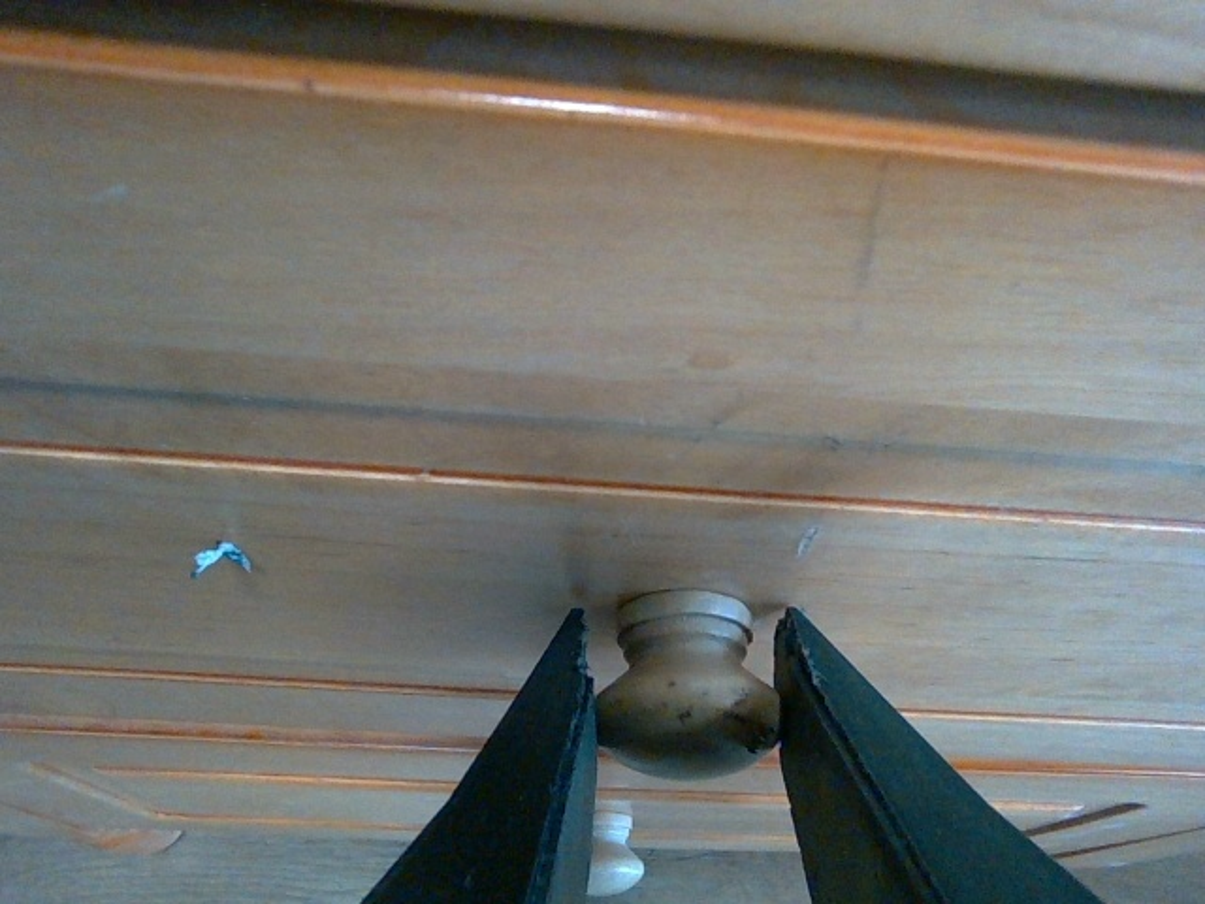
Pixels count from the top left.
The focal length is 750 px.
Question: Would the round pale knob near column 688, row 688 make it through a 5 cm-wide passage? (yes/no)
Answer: Yes.

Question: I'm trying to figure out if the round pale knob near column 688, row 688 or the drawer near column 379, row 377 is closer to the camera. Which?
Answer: Going with the drawer.

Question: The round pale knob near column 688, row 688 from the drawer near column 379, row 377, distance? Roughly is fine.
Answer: Around 5 cm, point to point.

